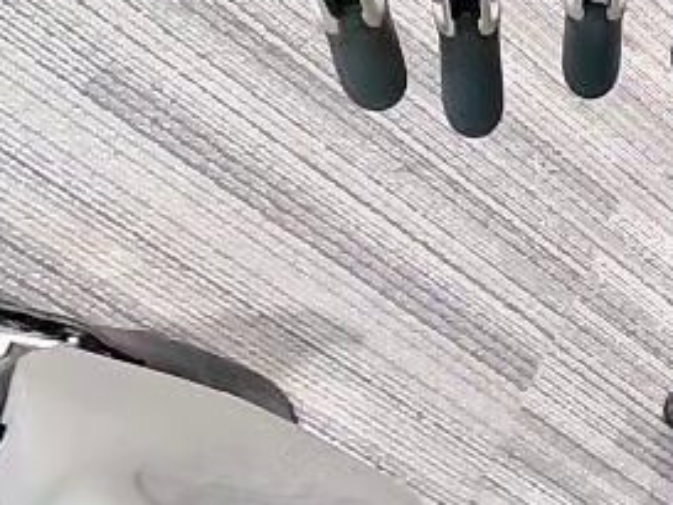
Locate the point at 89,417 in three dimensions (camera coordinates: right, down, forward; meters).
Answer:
(-0.036, 0.025, 0.127)

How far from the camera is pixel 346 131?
49.2cm

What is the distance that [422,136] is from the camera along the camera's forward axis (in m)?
0.50

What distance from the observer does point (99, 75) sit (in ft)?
1.55

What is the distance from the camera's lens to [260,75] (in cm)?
48.6

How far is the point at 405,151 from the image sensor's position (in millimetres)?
497

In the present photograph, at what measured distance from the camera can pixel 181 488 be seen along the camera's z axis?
10.3 cm

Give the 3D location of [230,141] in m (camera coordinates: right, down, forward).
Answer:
(-0.061, -0.069, 0.479)

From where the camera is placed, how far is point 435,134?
503 mm

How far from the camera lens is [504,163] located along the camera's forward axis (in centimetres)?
51.0

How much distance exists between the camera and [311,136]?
487 mm
